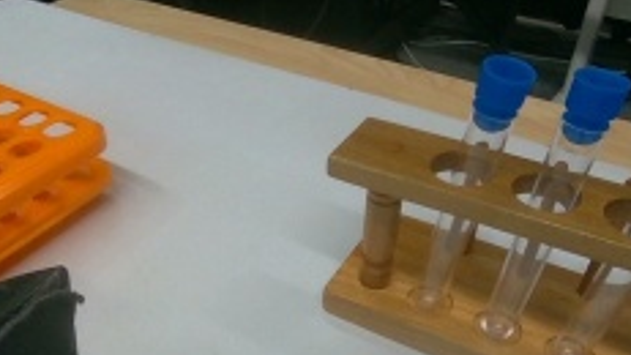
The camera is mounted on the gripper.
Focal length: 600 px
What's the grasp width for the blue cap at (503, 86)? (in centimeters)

1.4 cm

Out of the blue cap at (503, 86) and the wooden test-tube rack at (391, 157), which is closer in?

the blue cap

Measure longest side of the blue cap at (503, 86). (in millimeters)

22 mm

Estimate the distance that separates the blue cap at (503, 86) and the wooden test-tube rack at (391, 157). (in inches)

2.0 in

